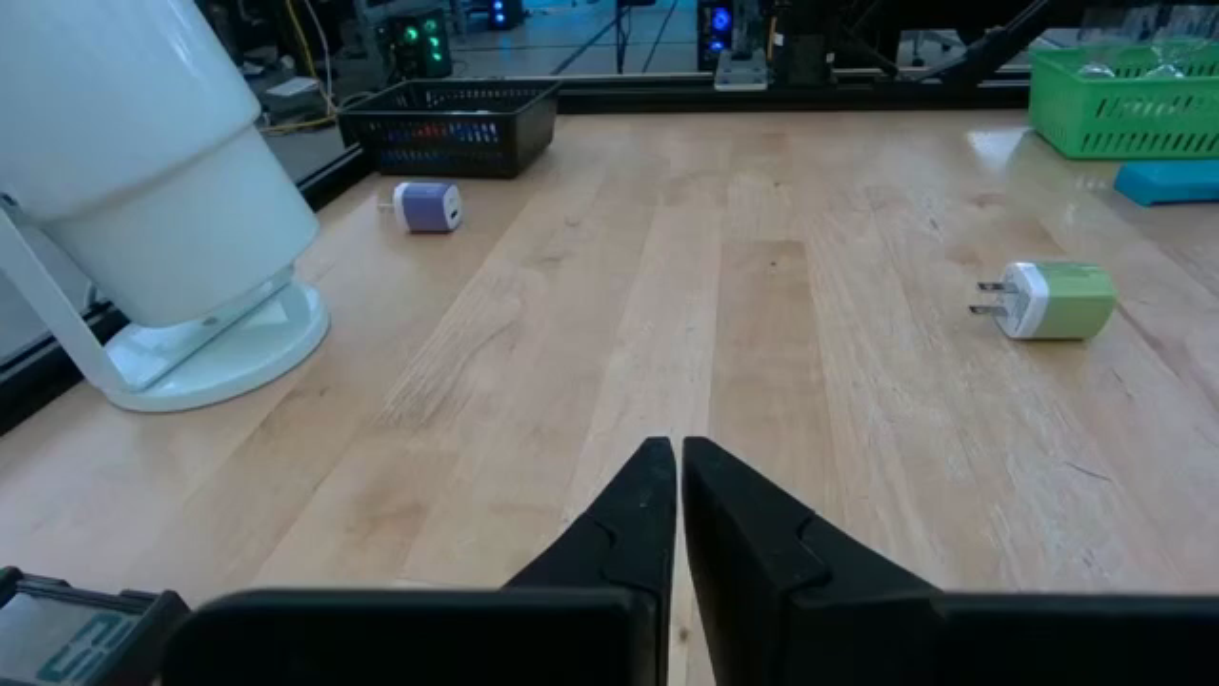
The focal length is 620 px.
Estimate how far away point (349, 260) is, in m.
0.380
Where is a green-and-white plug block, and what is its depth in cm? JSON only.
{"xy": [1056, 303], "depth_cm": 25.3}
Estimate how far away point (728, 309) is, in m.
0.307
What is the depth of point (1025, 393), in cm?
24.3
